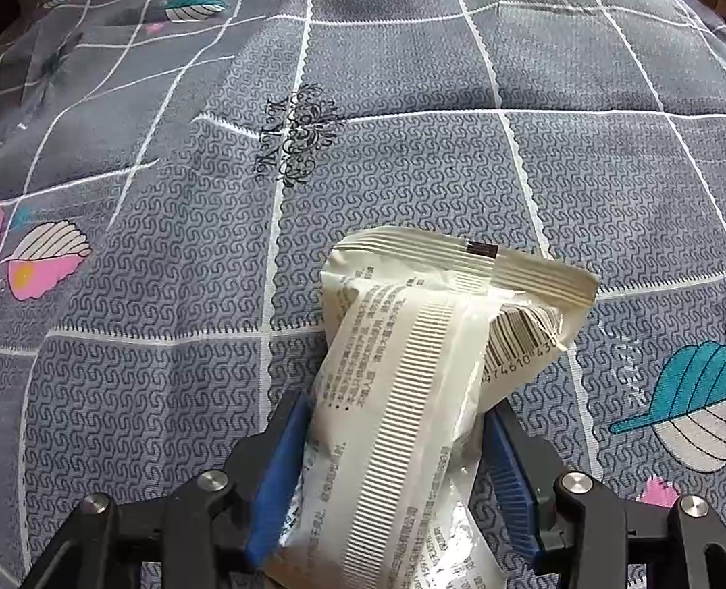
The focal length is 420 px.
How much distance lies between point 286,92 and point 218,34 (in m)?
0.17

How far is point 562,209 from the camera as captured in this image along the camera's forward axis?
6.23 inches

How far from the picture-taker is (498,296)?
4.24 inches

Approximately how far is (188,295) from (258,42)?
16.0 cm

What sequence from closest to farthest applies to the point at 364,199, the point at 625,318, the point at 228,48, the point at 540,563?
the point at 540,563, the point at 625,318, the point at 364,199, the point at 228,48

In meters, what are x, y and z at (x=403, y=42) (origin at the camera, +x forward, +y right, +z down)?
(0.221, 0.022, -0.155)

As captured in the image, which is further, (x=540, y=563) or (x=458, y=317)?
(x=458, y=317)

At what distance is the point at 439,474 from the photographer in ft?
0.28

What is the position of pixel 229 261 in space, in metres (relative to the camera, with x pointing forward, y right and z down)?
(0.161, -0.054, -0.013)

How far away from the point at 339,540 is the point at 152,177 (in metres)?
0.17

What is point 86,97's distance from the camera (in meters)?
0.26

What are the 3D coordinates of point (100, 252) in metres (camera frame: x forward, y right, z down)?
(0.148, -0.110, -0.017)

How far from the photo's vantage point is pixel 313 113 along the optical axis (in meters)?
0.20

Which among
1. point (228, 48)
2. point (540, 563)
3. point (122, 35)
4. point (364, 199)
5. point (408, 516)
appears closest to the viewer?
point (540, 563)

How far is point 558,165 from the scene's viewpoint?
16.8cm

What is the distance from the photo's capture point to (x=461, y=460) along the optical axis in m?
0.10

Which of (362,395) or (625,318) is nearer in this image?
(362,395)

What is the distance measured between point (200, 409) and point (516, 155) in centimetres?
16.8

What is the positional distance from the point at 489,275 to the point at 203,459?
0.11m

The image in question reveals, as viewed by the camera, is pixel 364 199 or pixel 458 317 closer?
pixel 458 317

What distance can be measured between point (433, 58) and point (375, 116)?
0.06 metres

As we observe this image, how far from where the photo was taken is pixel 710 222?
0.478 ft

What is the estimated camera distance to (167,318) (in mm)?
152
